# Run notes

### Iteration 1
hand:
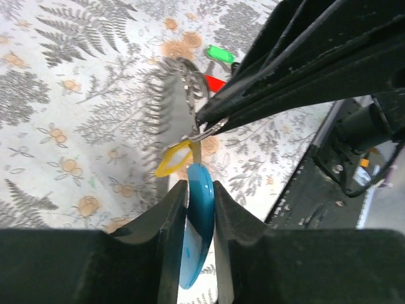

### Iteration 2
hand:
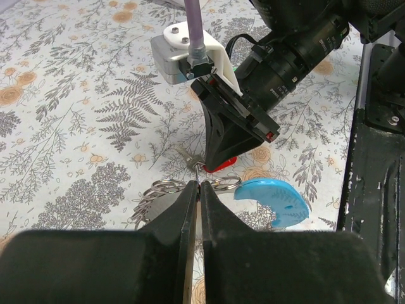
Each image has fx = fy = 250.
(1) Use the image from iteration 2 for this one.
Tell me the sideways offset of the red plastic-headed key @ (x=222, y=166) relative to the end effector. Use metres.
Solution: Maybe 0.029 m right.
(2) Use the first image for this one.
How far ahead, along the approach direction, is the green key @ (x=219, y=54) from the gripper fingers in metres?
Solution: That'd be 0.276 m.
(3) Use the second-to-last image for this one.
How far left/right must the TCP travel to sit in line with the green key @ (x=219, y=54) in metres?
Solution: Approximately 0.029 m right.
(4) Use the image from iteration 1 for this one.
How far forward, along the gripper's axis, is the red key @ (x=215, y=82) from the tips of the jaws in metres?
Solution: Approx. 0.218 m.
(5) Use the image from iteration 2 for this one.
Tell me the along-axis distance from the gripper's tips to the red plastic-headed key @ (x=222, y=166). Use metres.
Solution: 0.115 m ahead.
